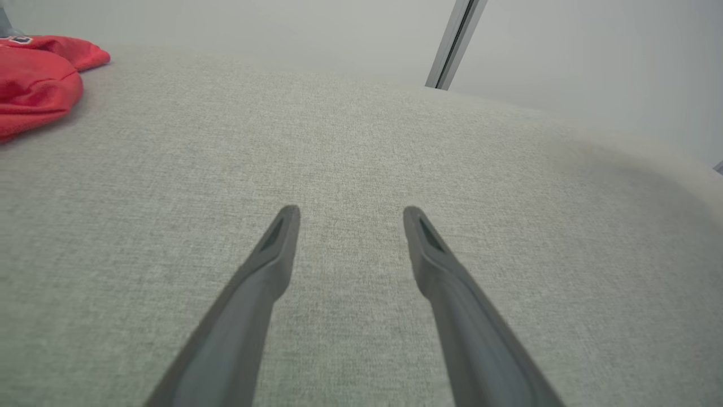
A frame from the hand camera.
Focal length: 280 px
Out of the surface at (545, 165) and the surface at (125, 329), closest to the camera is the surface at (125, 329).
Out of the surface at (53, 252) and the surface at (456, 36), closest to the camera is the surface at (53, 252).
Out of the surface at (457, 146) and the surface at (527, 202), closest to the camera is the surface at (527, 202).
